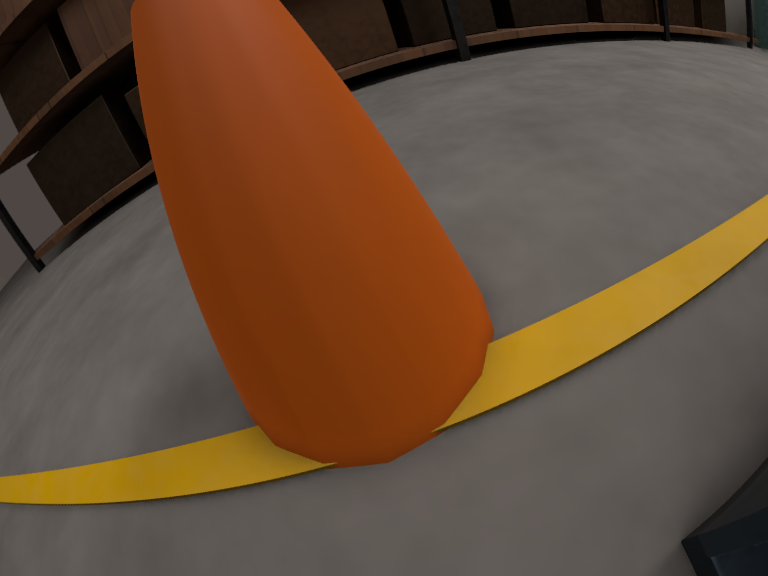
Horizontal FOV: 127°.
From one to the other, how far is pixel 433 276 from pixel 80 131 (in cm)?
233.9

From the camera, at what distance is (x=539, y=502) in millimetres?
195

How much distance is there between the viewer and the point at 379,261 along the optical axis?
204mm

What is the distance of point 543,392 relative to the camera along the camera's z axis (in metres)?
0.257

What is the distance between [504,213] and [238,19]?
1.317 ft

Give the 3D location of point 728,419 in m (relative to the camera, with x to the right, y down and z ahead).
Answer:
(0.281, 0.107, 0.168)

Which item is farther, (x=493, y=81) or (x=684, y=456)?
(x=493, y=81)

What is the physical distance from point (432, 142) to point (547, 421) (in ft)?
2.116

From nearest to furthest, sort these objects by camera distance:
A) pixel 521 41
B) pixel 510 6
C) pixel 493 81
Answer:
1. pixel 493 81
2. pixel 510 6
3. pixel 521 41

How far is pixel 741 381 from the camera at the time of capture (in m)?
0.181

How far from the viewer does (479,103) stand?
87.6 cm

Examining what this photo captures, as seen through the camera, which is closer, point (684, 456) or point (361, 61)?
point (684, 456)

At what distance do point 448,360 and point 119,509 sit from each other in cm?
40.9

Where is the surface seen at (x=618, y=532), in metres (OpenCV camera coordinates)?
(0.159, 0.166, 0.156)

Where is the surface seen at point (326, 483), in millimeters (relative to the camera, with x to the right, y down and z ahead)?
(-47, 161, 253)

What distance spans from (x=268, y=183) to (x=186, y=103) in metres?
0.065

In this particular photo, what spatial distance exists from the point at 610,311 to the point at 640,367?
6.3cm

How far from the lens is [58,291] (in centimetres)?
98.5

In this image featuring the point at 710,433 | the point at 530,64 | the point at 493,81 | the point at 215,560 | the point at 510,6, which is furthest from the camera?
the point at 510,6

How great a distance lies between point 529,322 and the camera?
0.312 m

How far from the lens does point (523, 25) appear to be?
1631mm

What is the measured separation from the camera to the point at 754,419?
154 millimetres

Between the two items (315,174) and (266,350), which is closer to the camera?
(315,174)
